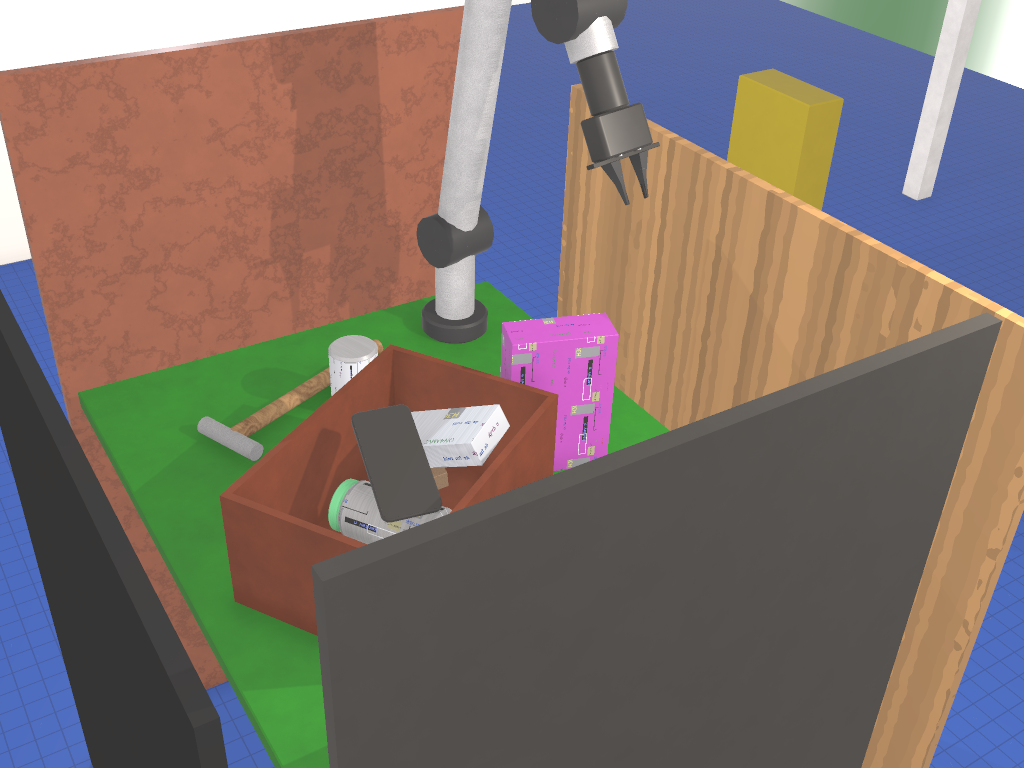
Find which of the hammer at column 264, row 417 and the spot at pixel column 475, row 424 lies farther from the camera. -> hammer at column 264, row 417
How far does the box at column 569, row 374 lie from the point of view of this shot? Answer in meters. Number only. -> 1.56
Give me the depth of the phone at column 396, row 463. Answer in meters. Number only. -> 1.42
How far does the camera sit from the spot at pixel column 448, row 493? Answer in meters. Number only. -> 1.60
